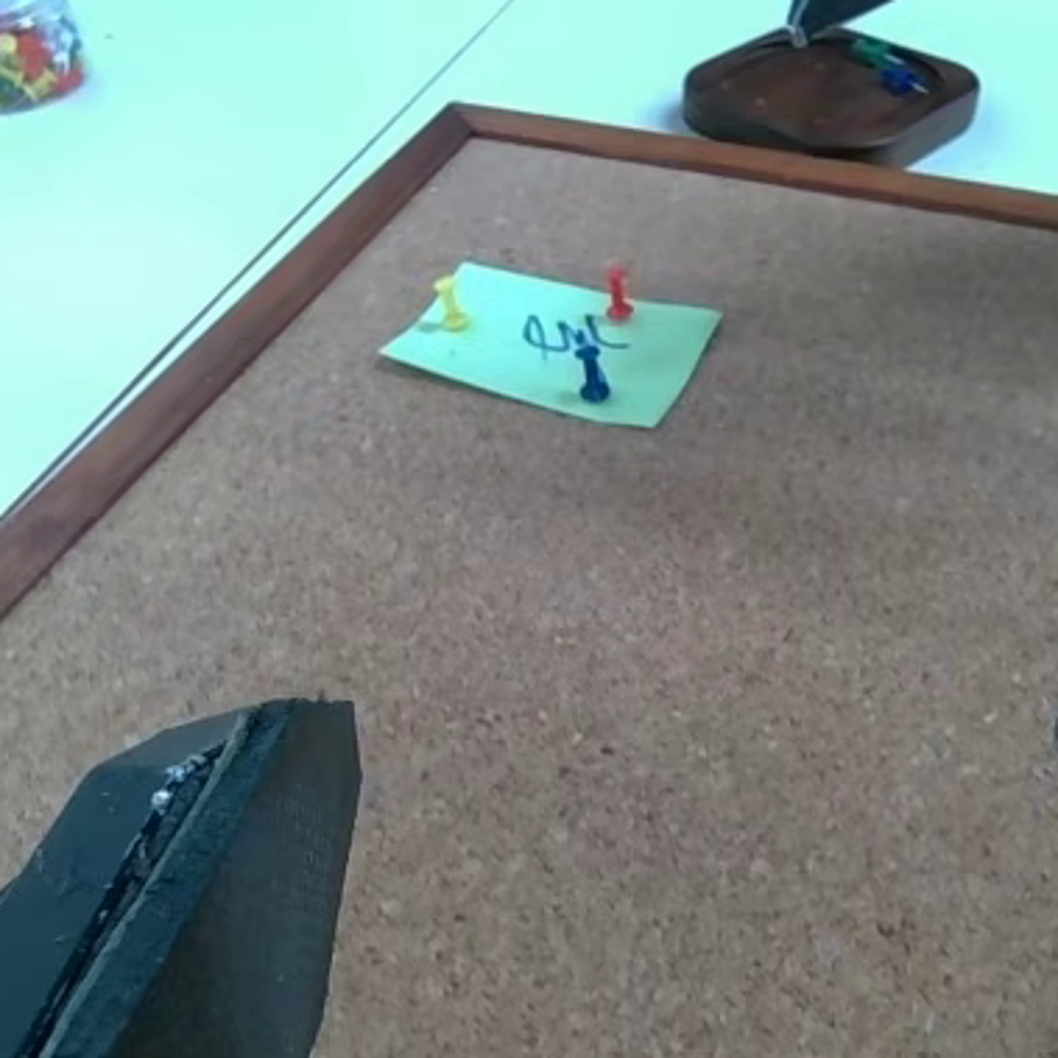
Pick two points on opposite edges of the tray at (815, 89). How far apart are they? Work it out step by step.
Real span ≈ 10.2 cm
Edge pixels: (692, 73), (974, 111)
Apparent span = √((974 - 692)² + (111 - 73)²) = 285 px
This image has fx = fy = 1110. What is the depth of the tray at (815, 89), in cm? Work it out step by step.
Distance = focal length · real span / apparent span = 1110 · 10.2 / 285 = 39.7 cm
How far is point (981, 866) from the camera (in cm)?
19.0
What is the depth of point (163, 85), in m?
0.425
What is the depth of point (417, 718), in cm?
21.4
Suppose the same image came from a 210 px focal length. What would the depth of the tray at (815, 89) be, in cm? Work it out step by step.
Distance = focal length · real span / apparent span = 210 · 10.2 / 285 = 7.5 cm
